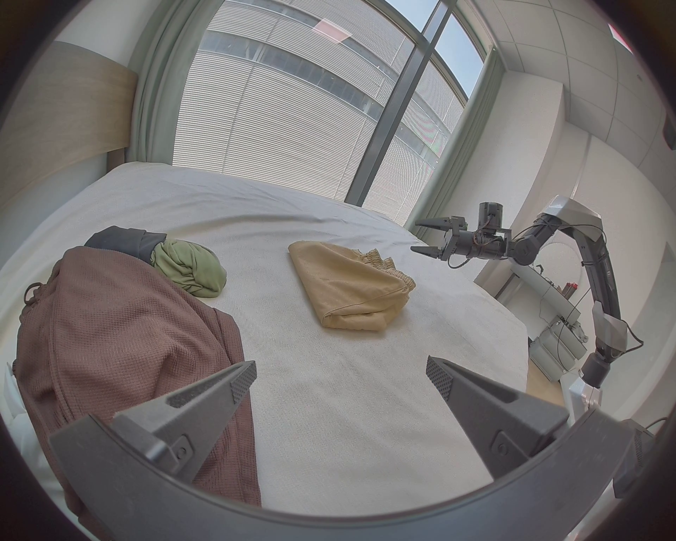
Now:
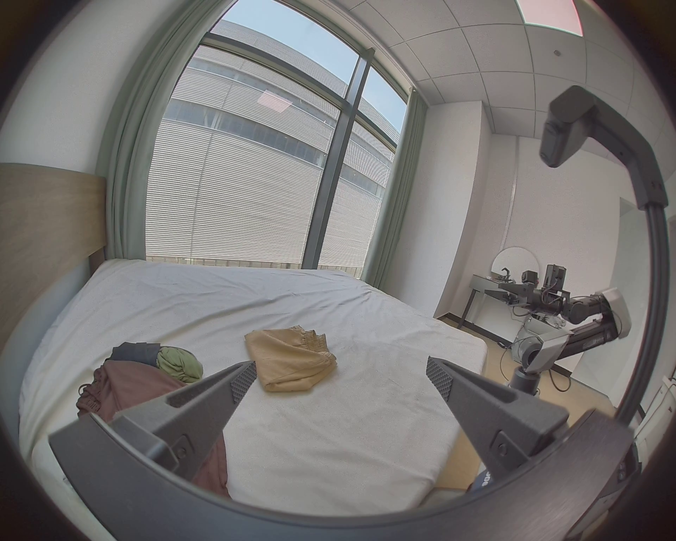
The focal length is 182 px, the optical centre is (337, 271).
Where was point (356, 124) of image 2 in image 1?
[430, 63]
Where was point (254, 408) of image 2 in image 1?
[306, 352]
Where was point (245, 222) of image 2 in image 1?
[292, 138]
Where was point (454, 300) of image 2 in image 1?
[487, 280]
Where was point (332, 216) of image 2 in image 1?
[388, 153]
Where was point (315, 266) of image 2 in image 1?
[360, 207]
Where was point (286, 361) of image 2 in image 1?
[355, 286]
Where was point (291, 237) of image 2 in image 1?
[340, 167]
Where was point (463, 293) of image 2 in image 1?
[499, 275]
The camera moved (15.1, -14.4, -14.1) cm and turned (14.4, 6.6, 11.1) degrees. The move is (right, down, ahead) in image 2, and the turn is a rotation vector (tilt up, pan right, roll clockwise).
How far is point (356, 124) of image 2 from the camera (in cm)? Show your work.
Same point in image 1: (430, 63)
Lens distortion: too large to triangulate
Depth by eye ≈ 156.6 cm
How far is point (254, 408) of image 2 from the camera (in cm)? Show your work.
Same point in image 1: (306, 352)
Lens distortion: too large to triangulate
Depth by eye ≈ 33.7 cm
